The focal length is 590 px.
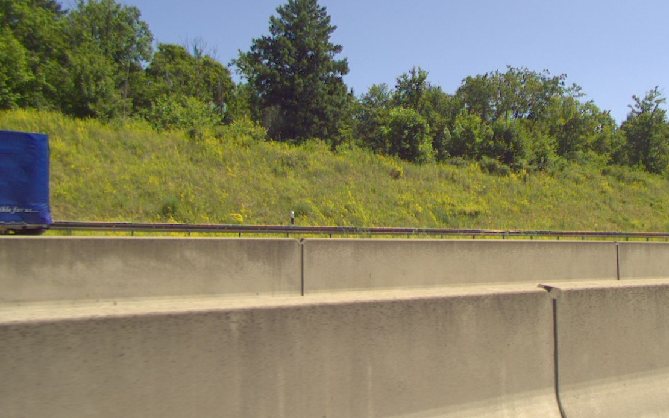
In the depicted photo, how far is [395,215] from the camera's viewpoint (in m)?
32.7

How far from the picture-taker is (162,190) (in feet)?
92.3

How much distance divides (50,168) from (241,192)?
15370 millimetres

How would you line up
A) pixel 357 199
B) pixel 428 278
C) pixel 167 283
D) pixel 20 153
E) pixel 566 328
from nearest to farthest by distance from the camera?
1. pixel 566 328
2. pixel 167 283
3. pixel 428 278
4. pixel 20 153
5. pixel 357 199

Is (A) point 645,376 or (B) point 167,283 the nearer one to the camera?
(A) point 645,376

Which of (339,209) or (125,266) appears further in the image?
(339,209)

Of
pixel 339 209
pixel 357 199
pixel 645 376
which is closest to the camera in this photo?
pixel 645 376

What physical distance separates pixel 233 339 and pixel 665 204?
53627 millimetres

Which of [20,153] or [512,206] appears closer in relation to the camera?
[20,153]

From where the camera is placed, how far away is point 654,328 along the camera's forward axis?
4.23 meters

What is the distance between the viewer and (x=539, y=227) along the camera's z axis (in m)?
36.6

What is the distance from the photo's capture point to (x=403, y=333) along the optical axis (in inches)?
126

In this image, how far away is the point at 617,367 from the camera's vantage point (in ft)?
13.3

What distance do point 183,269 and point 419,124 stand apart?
122ft

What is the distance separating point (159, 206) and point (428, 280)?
2071 cm

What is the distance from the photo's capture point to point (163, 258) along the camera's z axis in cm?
657

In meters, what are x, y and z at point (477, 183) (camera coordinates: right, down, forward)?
(9.80, -1.65, 40.01)

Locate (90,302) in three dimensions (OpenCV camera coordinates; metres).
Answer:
(-2.47, 0.91, 6.21)

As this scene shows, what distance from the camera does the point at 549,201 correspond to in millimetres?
41638

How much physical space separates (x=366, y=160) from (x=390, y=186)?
3152 millimetres

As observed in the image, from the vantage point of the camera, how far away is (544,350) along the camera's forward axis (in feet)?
12.0

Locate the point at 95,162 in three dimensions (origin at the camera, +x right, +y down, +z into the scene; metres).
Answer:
(-6.00, -1.11, 15.50)

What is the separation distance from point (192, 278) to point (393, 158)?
34309 mm
